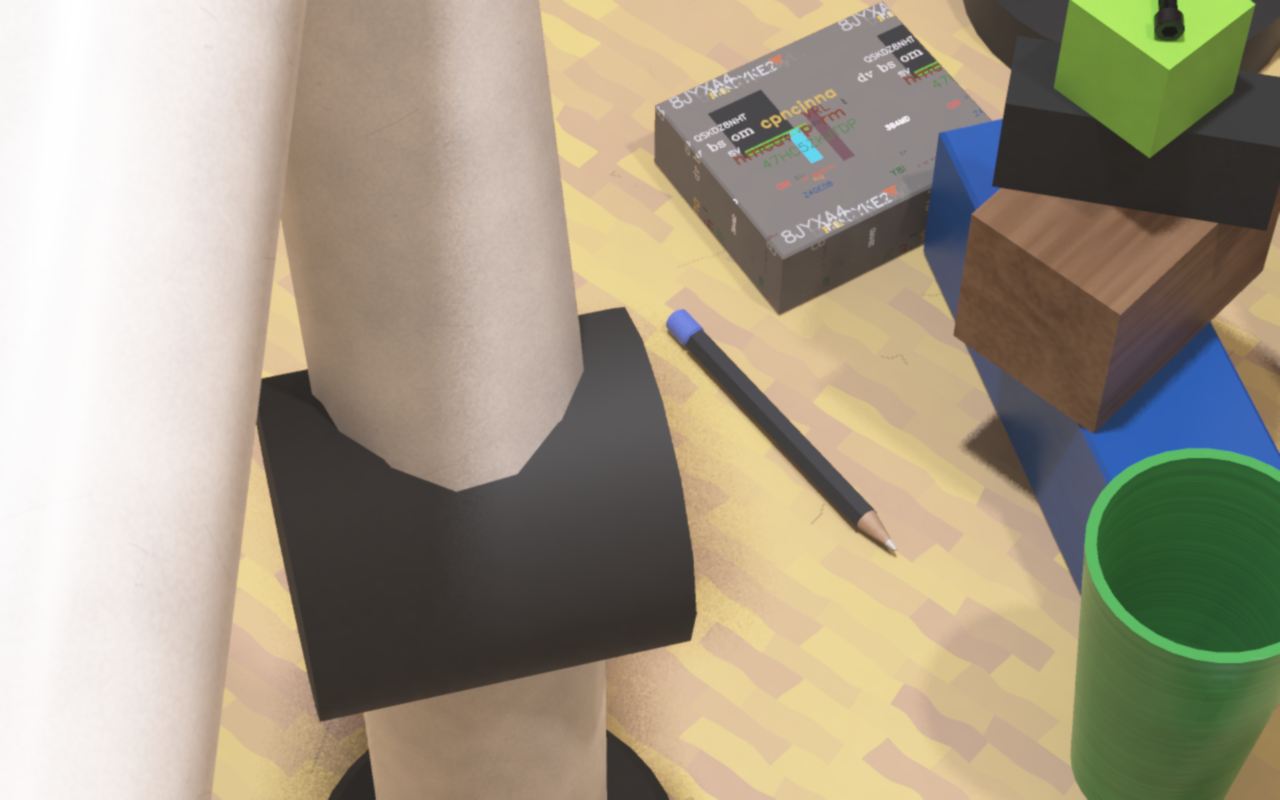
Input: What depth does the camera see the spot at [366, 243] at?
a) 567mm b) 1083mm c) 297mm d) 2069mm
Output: a)
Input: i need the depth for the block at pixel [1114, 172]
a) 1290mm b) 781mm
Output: b)
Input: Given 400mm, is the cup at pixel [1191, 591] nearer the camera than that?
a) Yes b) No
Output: b)
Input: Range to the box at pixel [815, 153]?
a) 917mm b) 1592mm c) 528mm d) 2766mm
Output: a)
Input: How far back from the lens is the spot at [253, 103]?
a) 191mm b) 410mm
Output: b)
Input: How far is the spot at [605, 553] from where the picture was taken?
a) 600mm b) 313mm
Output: a)
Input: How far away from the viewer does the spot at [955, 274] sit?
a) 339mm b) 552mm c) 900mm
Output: c)
